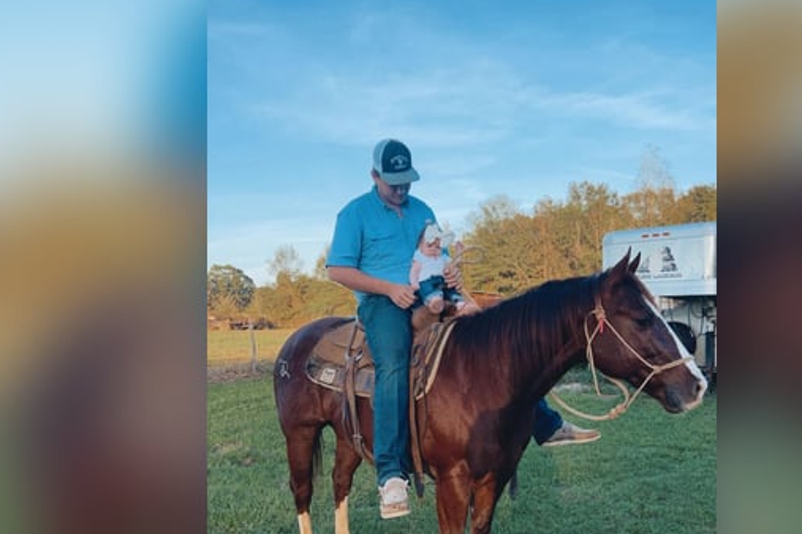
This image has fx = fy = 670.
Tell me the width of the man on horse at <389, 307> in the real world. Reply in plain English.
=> Close to 0.44 m.
